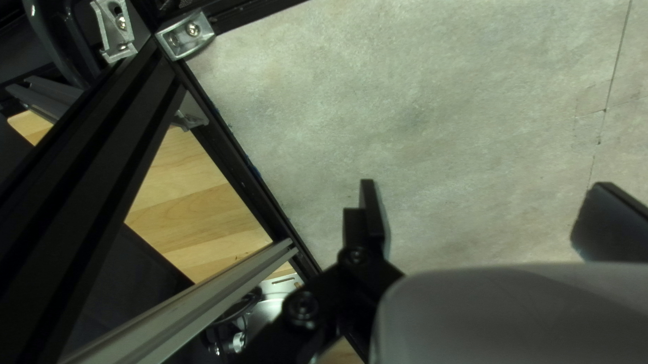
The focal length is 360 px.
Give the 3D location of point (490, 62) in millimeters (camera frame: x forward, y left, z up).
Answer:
(274, -127, 91)

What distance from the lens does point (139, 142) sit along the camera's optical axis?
19.0 cm

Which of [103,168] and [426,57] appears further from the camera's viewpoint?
[426,57]

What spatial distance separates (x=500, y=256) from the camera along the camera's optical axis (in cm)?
45.9

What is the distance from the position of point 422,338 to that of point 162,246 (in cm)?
39.3

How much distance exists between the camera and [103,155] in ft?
0.53

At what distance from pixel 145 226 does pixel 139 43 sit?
0.23 meters

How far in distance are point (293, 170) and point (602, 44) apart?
26.4 cm

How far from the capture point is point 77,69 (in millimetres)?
234

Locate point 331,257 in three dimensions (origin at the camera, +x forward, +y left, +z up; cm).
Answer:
(43.6, -1.0, -9.1)

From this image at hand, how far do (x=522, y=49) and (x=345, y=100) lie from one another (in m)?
0.14

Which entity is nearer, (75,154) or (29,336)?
(29,336)

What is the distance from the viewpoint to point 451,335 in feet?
0.22

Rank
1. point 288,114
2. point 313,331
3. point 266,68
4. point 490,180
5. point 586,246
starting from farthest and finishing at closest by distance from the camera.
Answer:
1. point 490,180
2. point 288,114
3. point 266,68
4. point 586,246
5. point 313,331

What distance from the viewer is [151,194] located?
1.143ft

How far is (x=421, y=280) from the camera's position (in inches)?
3.11

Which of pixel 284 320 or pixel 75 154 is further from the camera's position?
pixel 75 154

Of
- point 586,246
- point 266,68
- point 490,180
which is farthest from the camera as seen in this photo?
point 490,180

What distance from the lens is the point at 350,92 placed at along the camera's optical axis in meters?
0.28

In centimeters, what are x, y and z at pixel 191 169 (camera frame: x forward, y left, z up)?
(33.0, 12.1, 1.2)

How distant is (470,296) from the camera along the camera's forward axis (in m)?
0.07

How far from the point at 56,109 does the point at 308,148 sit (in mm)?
186

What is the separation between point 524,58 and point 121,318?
0.64 m
